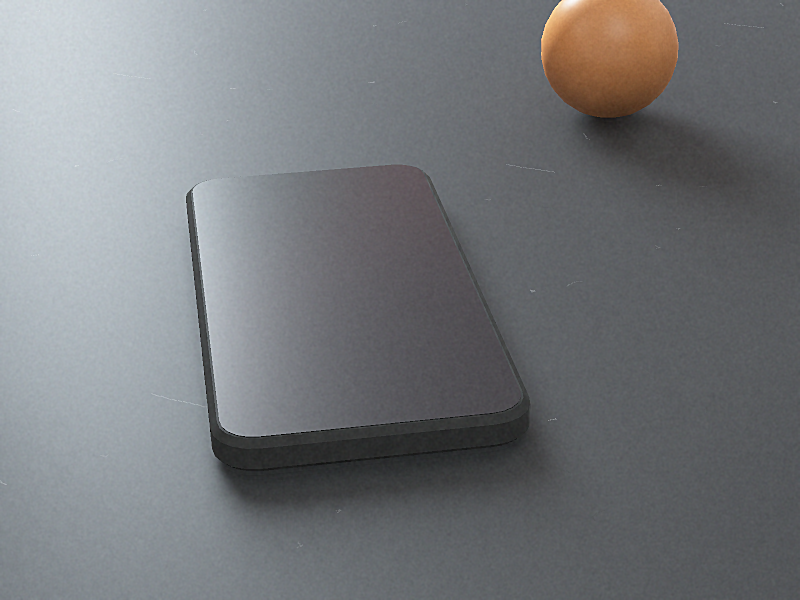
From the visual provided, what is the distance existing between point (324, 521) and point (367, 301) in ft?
0.261

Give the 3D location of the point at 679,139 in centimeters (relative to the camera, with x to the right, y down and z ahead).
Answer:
(8.6, -4.9, 50.0)

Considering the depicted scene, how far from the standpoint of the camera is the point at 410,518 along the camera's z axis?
32.4 cm

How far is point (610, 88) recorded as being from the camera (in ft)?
1.624

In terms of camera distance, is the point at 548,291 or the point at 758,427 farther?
the point at 548,291

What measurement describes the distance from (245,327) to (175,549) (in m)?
0.076

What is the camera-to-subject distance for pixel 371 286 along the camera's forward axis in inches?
15.62

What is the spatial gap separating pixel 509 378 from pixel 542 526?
4.5cm

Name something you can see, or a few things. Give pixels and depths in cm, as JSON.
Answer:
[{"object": "ball", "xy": [609, 54], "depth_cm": 49.0}]

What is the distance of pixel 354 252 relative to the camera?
0.414 meters

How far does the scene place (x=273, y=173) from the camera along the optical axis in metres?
0.482

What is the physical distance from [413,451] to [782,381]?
0.089 m

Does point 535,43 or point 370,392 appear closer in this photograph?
point 370,392

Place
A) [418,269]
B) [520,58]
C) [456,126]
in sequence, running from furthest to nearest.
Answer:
[520,58], [456,126], [418,269]

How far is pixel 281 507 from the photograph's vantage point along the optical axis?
32.8 cm

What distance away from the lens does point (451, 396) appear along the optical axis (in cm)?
35.0

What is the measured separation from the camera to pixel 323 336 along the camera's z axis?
0.375 metres

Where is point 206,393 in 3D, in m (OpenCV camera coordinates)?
(-0.043, 0.021, 0.357)
